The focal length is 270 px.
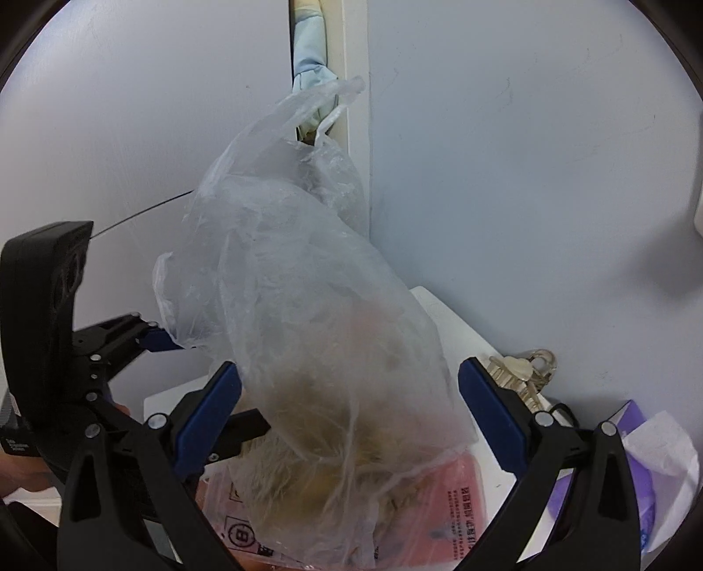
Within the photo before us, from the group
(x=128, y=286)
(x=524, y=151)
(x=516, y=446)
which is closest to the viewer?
(x=516, y=446)

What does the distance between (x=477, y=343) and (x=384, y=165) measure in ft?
0.740

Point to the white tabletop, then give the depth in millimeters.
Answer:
[452,316], 278 millimeters

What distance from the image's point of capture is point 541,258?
177 mm

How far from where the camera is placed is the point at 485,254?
22.8 cm

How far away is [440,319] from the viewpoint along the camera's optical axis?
10.90 inches

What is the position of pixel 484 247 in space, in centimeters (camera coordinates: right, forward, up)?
(12.5, 22.6, 4.1)

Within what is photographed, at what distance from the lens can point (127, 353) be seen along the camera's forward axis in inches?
5.05

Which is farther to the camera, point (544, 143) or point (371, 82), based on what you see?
point (371, 82)

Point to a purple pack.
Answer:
(645, 475)

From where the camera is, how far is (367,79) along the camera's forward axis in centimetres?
23.9

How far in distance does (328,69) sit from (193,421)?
0.344 m

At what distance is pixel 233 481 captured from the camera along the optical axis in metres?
0.143

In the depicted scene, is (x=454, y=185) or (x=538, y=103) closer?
(x=538, y=103)

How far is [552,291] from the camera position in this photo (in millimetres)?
176

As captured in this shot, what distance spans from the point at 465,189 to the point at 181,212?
0.306m

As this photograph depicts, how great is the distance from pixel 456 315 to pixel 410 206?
0.133m

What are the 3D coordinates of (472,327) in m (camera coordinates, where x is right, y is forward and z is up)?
(0.136, 0.274, -0.040)

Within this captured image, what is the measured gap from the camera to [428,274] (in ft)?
1.018
